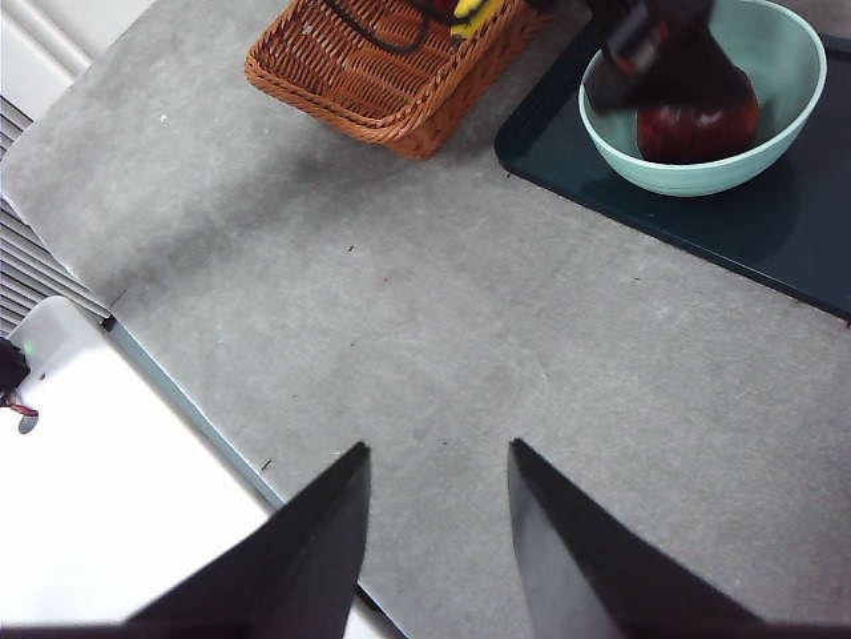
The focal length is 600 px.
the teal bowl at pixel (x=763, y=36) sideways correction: 7.0 inches right
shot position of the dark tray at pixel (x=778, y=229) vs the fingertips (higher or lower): higher
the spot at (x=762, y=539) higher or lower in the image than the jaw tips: lower
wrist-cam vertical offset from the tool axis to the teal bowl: 3.8 inches up
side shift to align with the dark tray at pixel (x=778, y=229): 7.2 inches right
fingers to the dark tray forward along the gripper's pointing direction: 8.4 inches
